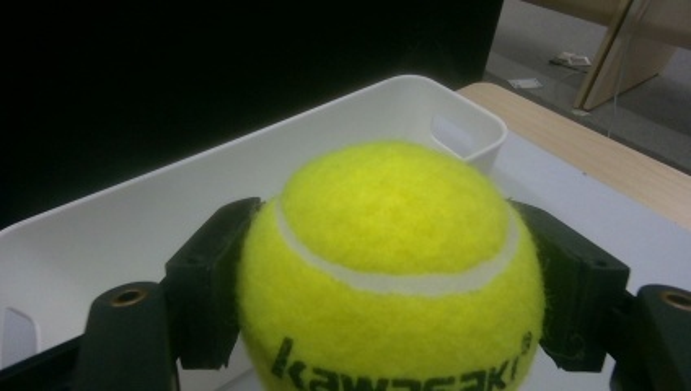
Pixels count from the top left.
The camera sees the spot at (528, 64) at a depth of 1.85 metres.
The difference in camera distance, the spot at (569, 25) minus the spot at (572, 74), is 0.40 metres.
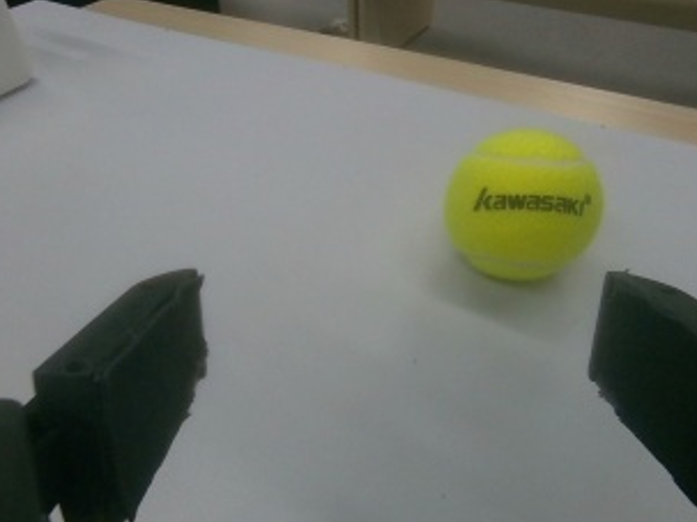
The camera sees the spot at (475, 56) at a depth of 2.01 metres.
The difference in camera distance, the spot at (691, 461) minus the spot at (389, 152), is -0.24 metres.
